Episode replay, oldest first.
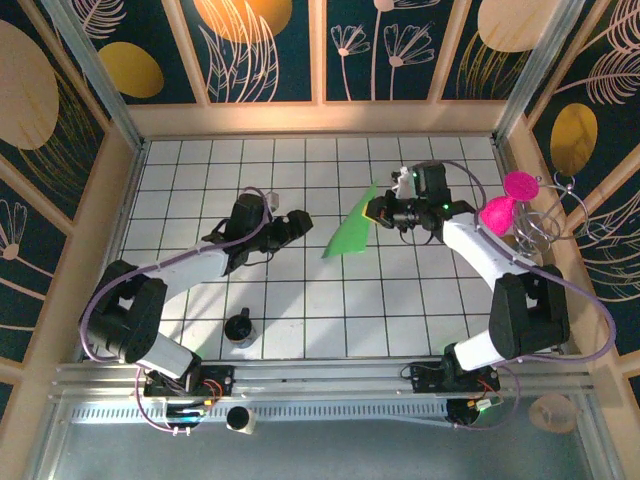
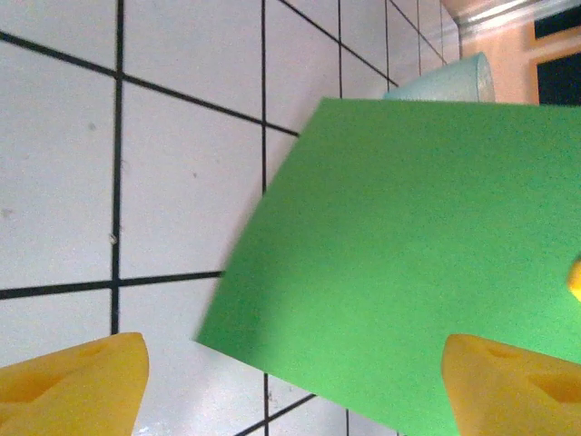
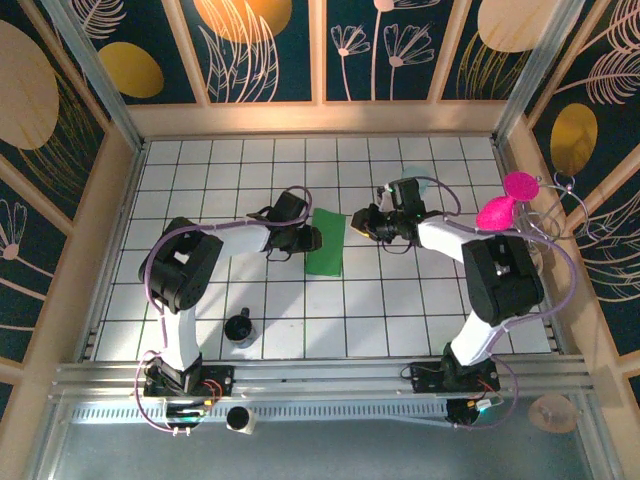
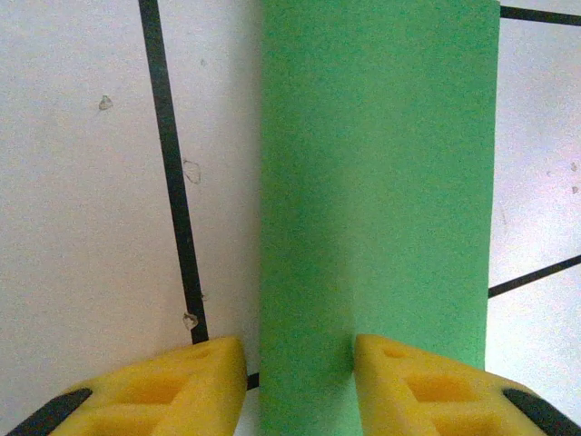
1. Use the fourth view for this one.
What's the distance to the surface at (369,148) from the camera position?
9.6 centimetres
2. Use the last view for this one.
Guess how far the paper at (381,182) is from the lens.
9.9 centimetres
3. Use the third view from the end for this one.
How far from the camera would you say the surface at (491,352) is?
7.7 centimetres
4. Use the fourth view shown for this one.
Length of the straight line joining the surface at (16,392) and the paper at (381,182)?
9.6 centimetres
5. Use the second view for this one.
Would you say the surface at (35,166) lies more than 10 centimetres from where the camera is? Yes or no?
yes
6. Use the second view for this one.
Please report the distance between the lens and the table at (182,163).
19.8 centimetres
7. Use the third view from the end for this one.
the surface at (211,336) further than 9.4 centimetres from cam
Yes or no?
yes
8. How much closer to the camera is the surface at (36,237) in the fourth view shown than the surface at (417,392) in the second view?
10.0 centimetres
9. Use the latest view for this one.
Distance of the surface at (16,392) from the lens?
7.2 centimetres
